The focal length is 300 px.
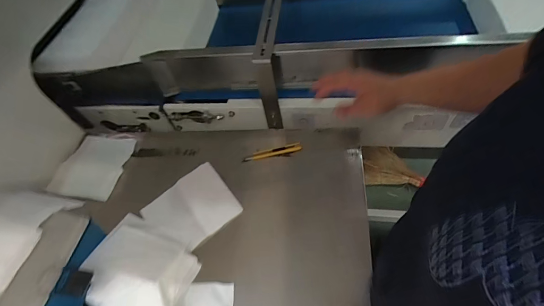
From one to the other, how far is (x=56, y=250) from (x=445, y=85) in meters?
0.650

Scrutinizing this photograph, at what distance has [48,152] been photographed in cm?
78.3

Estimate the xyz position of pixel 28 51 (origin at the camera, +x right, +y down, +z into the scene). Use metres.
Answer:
(-0.549, -0.229, 0.674)

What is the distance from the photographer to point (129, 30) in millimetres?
1133

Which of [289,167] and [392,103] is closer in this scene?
[392,103]

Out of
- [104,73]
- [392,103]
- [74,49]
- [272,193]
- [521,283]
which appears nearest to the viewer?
[521,283]

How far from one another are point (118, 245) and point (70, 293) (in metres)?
0.100

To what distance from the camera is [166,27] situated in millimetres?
1161

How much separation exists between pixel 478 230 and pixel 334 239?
0.365 m

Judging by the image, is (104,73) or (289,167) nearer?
(289,167)

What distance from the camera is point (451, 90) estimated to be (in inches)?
17.26

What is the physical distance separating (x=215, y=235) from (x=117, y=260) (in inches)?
7.01

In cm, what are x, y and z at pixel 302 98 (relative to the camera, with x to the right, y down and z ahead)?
(7.4, -13.5, 73.5)

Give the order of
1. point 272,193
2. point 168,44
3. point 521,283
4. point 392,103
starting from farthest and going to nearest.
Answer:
point 168,44 → point 272,193 → point 392,103 → point 521,283

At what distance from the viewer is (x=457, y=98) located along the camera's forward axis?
1.445 feet

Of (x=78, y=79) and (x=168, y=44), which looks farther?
(x=168, y=44)

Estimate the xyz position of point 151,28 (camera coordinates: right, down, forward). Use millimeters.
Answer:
(-462, -474, 1140)

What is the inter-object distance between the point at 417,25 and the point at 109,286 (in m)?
0.956

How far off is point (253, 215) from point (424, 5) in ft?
2.476

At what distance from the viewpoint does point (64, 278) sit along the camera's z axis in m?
0.479

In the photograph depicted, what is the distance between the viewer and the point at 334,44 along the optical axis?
1.964ft

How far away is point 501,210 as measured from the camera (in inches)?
8.37

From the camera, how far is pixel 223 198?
0.628 m
